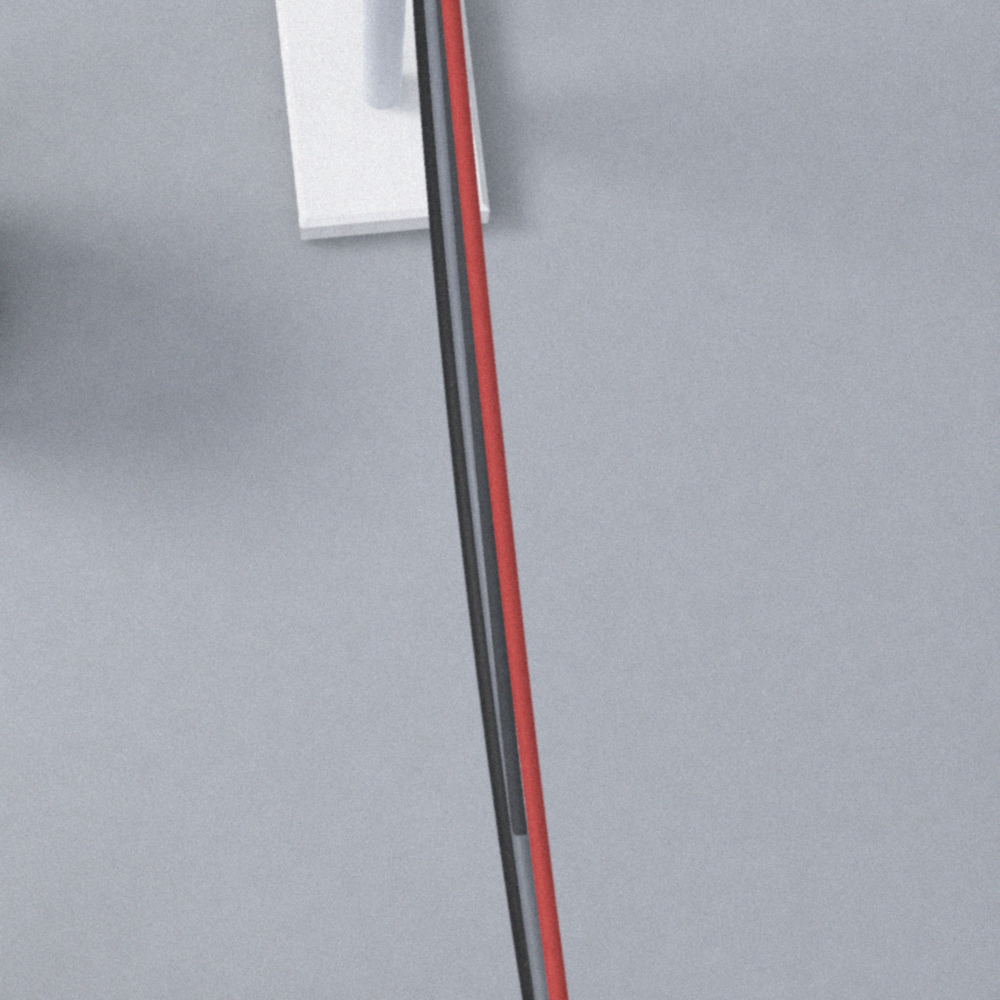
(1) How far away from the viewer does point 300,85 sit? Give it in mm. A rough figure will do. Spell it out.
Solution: nine hundred twenty-seven millimetres
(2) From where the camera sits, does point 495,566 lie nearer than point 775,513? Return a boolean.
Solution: true
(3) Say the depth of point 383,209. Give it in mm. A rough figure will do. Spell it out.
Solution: nine hundred nineteen millimetres
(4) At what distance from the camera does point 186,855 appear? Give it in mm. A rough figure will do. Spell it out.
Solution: eight hundred eighty-five millimetres
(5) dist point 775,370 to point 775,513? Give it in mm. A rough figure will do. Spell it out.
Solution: forty-four millimetres
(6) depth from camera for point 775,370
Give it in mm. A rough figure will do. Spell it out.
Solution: nine hundred twenty-eight millimetres
